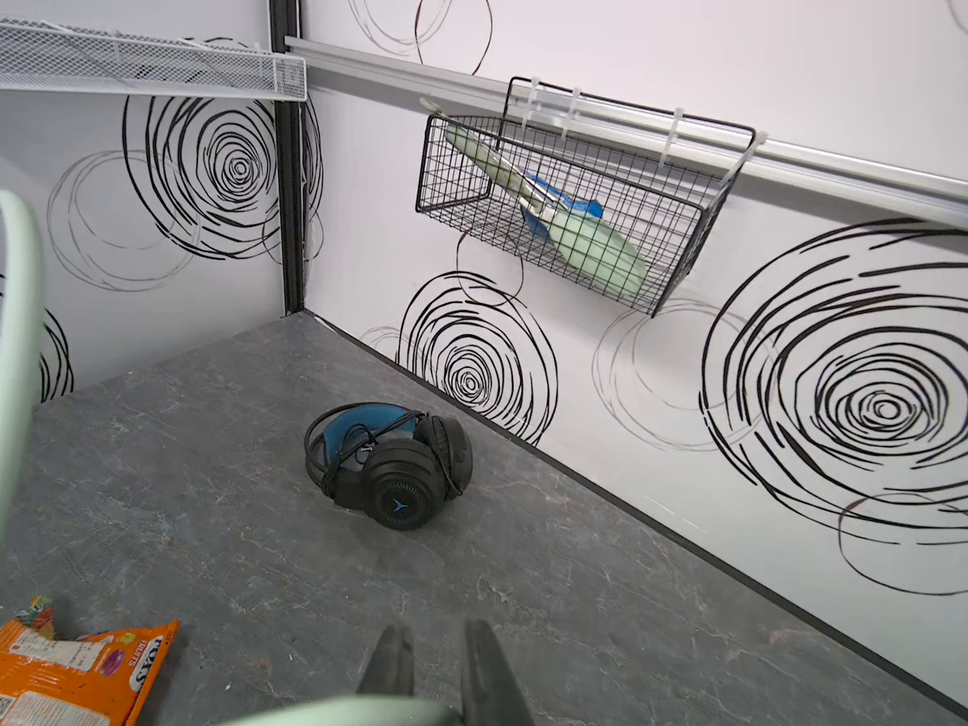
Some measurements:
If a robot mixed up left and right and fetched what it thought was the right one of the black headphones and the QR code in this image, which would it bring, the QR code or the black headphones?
The QR code
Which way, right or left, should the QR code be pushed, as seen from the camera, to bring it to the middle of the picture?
Right
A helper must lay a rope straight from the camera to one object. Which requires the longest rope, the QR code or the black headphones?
The black headphones
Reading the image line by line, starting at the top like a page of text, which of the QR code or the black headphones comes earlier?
The black headphones
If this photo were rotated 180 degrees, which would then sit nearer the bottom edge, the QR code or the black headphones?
The black headphones
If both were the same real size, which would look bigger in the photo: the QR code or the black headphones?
The QR code
